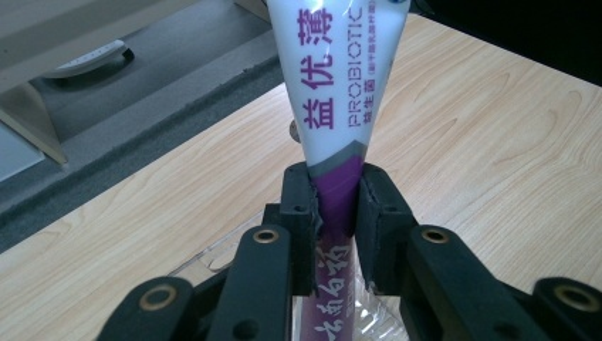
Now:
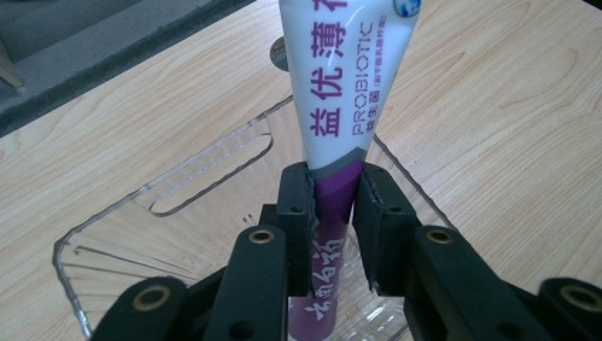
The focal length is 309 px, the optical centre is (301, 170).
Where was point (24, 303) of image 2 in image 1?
out of view
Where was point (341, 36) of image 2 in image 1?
moved
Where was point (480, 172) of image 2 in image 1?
[482, 223]
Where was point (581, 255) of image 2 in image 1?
hidden
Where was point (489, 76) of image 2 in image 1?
[480, 137]
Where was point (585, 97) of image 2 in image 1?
[570, 151]
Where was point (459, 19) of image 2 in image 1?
[449, 91]
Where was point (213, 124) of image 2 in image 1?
[244, 192]
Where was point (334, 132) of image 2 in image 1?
moved
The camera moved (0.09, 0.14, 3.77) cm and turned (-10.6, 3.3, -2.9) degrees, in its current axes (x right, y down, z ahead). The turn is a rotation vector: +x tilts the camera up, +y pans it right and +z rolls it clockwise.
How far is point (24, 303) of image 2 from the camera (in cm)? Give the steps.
Match in image 1: out of view, so can't triangulate
Estimated depth ~ 19.9 cm
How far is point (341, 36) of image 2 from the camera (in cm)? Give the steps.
Match in image 1: it moved, so can't triangulate
Estimated depth ~ 6.9 cm
